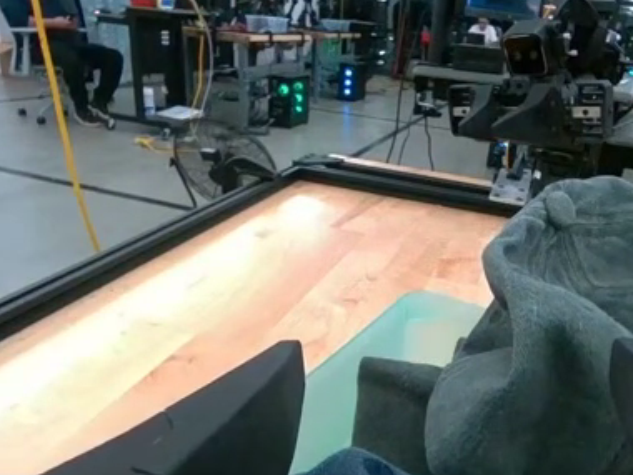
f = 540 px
(1) What's farther from the viewpoint: the surface at column 62, row 202 or the surface at column 92, row 309?
Solution: surface at column 62, row 202
(2) What's farther from the viewpoint: the surface at column 553, row 289 or the surface at column 182, row 194?
Solution: surface at column 182, row 194
(3) What's farther from the viewpoint: the surface at column 67, row 220 or the surface at column 255, row 417?
Solution: surface at column 67, row 220
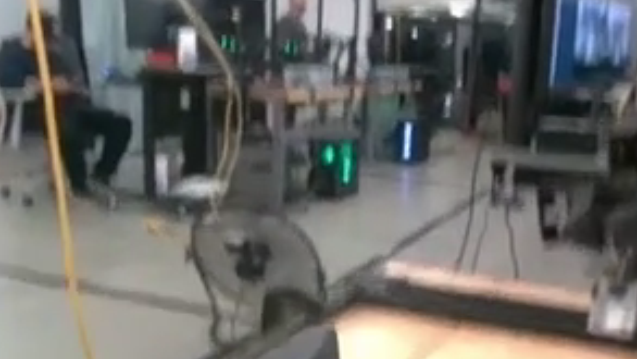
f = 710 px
(4) What's farther from the viewpoint: the surface at column 166, row 233 or the surface at column 227, row 179?
Solution: surface at column 227, row 179
(5) What's farther from the viewpoint: the surface at column 525, row 188 or the surface at column 20, row 90?
Solution: surface at column 20, row 90
(6) What's farther from the viewpoint: the surface at column 214, row 262 or the surface at column 177, row 227?
Solution: surface at column 177, row 227
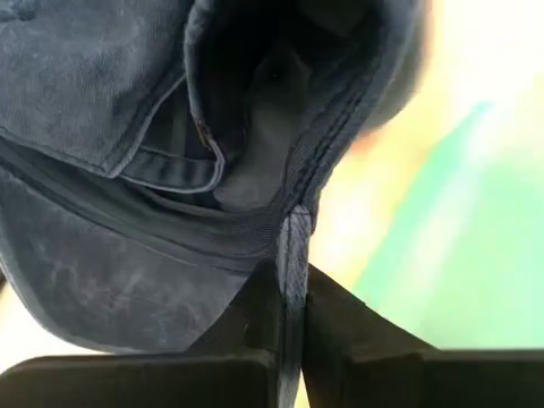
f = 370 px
(7) What's farther from the viewpoint: the surface at column 36, row 377 or the surface at column 56, row 78?
Solution: surface at column 56, row 78
(8) What's farther from the viewpoint: the surface at column 109, row 348 or the surface at column 493, row 62?
Solution: surface at column 493, row 62
